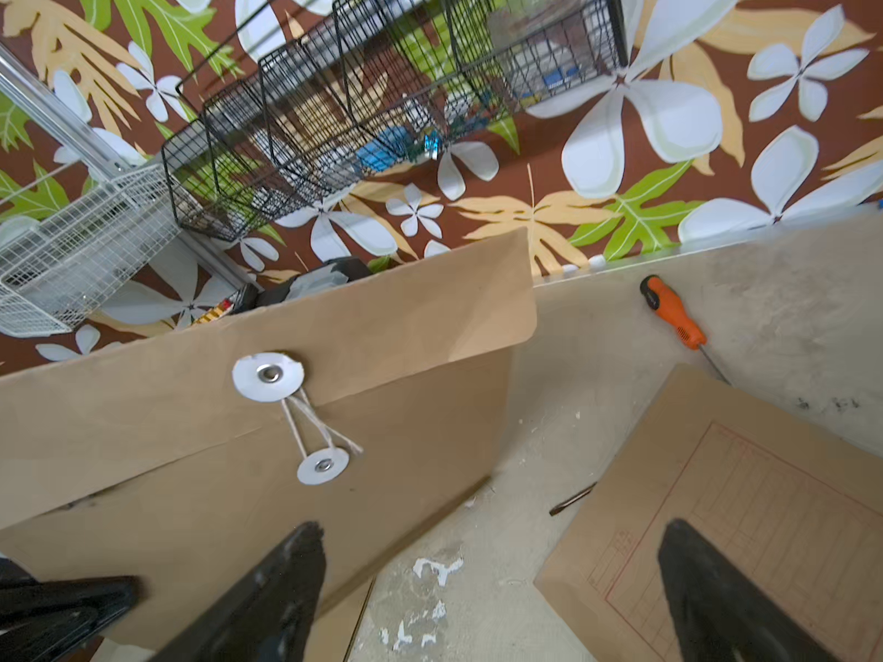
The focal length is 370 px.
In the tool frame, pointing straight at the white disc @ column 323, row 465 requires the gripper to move down.
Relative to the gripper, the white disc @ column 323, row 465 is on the left.
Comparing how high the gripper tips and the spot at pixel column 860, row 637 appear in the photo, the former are higher.
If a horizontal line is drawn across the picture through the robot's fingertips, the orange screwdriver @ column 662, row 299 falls above it.
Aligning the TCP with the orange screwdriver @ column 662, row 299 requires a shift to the right.
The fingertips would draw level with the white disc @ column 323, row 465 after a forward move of 93 mm.
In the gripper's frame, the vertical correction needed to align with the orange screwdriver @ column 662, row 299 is 79 mm down.
